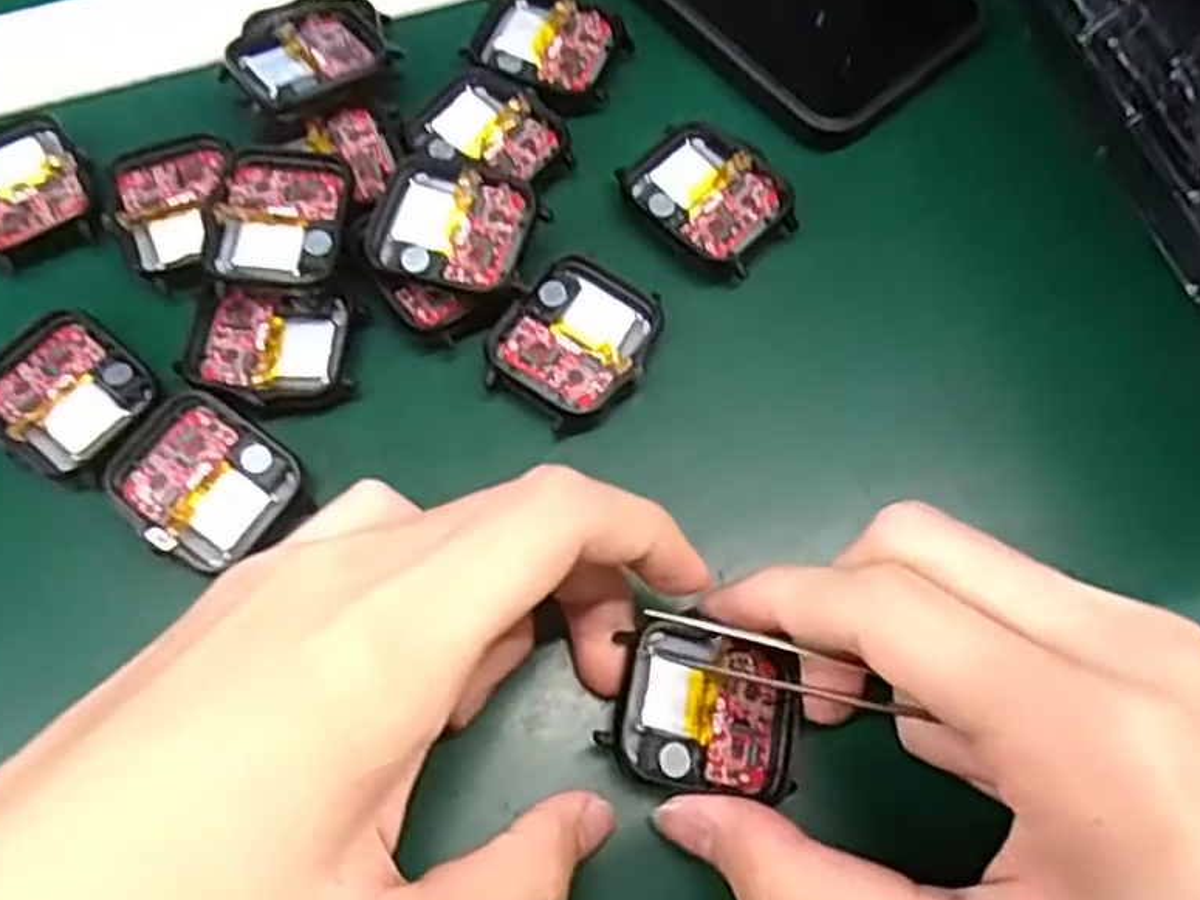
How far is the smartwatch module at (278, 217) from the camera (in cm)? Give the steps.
Edges: (210, 218), (347, 217)
Real size ≈ 3.8 cm
Apparent size = √((347 - 210)² + (218 - 217)²) = 137 px
Focal length ≈ 980 px
Depth = focal length × real size / apparent size = 980 × 3.8 / 137 = 27.2 cm
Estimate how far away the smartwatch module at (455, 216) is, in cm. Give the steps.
Edges: (379, 202), (523, 255)
Real size ≈ 4.3 cm
Apparent size = √((523 - 379)² + (255 - 202)²) = 153 px
Depth = focal length × real size / apparent size = 980 × 4.3 / 153 = 27.5 cm
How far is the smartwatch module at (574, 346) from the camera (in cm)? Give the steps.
Edges: (655, 294), (560, 437)
Real size ≈ 4.7 cm
Apparent size = √((655 - 560)² + (437 - 294)²) = 172 px
Depth = focal length × real size / apparent size = 980 × 4.7 / 172 = 26.8 cm
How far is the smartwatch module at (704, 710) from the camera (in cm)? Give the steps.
Edges: (594, 735), (794, 785)
Real size ≈ 4.8 cm
Apparent size = √((794 - 594)² + (785 - 735)²) = 206 px
Depth = focal length × real size / apparent size = 980 × 4.8 / 206 = 22.8 cm
